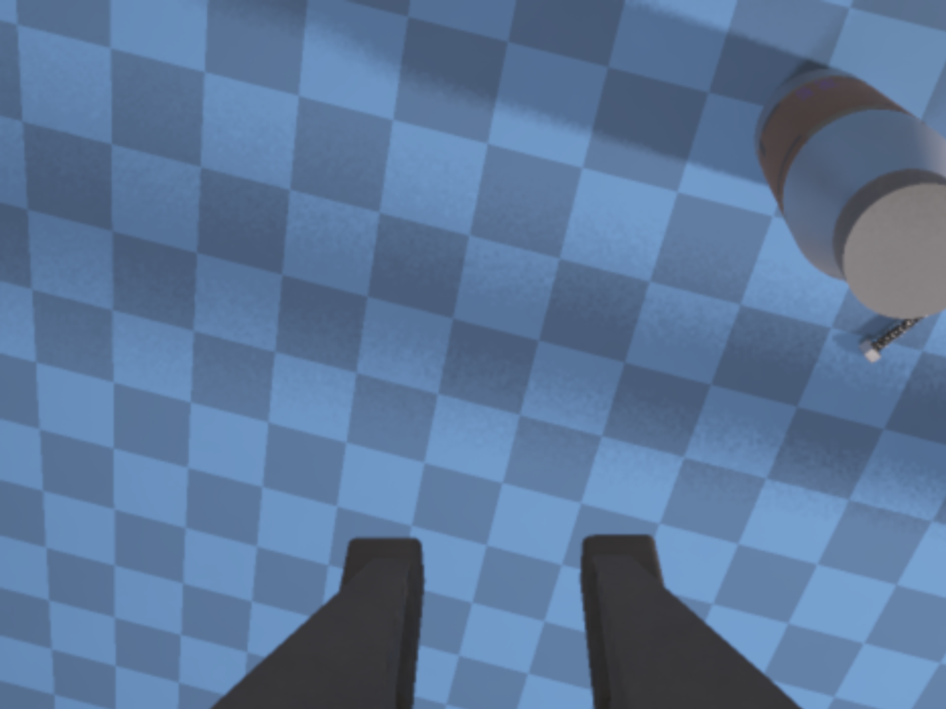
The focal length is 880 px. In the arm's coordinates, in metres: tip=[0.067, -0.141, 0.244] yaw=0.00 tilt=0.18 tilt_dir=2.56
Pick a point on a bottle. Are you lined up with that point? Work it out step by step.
Bottle: pixel (871, 194)
Where the gripper would land: (596, 157)
Error right in the picture ≈ 0.064 m
Error up in the picture ≈ 0.021 m (measured in the arm's xy plane; from this camera angle, the point appears below the landing spot)
Picture right, in the arm's axes = (cos(yaw), sin(yaw)) = (cos(0.00), sin(0.00)) = (1.000, 0.000)
Picture up, in the arm's axes = (-sin(yaw), cos(yaw)) = (0.000, 1.000)
Move = error right × picture right + error up × picture up = 0.064 × (1.000, 0.000) + 0.021 × (0.000, 1.000) = (0.064, 0.021) m
New position = tip + move = (0.067, -0.141) + (0.064, 0.021) = (0.131, -0.120) m
Distance to move = √(0.064² + 0.021²) = 0.067 m
Lined up (within 0.02 m)? 0.067 ≥ 0.02, so no
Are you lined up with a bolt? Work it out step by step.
Bolt: pixel (886, 340)
Where the gripper would land: (596, 157)
Error right in the picture ≈ 0.108 m
Error up in the picture ≈ -0.062 m
Picture right, in the arm's axes = (cos(yaw), sin(yaw)) = (cos(0.00), sin(0.00)) = (1.000, 0.000)
Picture up, in the arm's axes = (-sin(yaw), cos(yaw)) = (0.000, 1.000)
Move = error right × picture right + error up × picture up = 0.108 × (1.000, 0.000) + (-0.062) × (0.000, 1.000) = (0.108, -0.062) m
New position = tip + move = (0.067, -0.141) + (0.108, -0.062) = (0.175, -0.203) m
Distance to move = √(0.108² + (-0.062)²) = 0.125 m
Lined up (within 0.02 m)? 0.125 ≥ 0.02, so no
